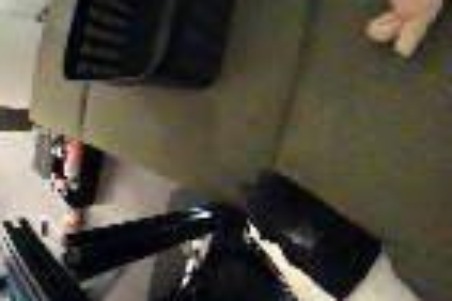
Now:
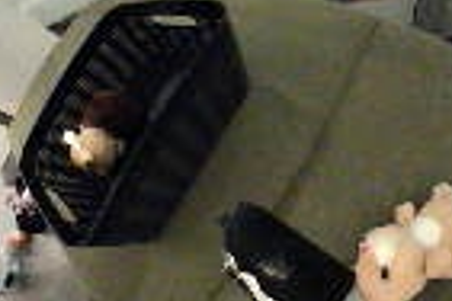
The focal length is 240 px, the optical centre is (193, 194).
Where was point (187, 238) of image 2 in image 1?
[245, 61]
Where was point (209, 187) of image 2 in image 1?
[247, 15]
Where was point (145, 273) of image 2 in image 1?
[218, 114]
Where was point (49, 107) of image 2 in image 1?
[77, 20]
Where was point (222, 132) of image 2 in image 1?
out of view
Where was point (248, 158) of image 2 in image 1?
out of view
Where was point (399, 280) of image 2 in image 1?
out of view
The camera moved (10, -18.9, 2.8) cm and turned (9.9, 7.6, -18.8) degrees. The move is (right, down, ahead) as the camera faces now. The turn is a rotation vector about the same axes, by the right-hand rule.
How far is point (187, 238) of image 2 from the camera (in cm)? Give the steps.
Match in image 1: (245, 61)
Lens distortion: too large to triangulate
Depth by eye ≈ 36.8 cm
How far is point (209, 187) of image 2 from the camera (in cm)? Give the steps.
Match in image 1: (247, 15)
Lens distortion: too large to triangulate
Depth by eye ≈ 37.0 cm
